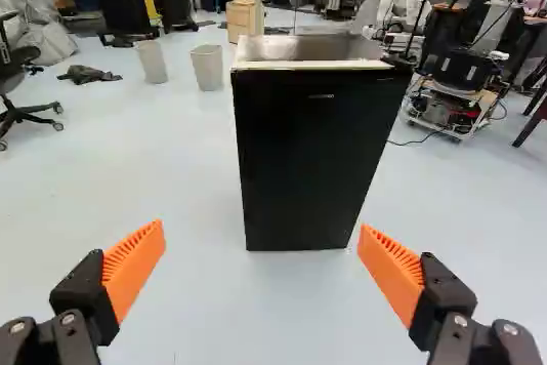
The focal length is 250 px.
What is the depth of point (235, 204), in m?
1.32
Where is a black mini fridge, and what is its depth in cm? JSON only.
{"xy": [317, 96], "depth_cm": 64.9}
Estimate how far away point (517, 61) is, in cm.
227.9
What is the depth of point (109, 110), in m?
2.19
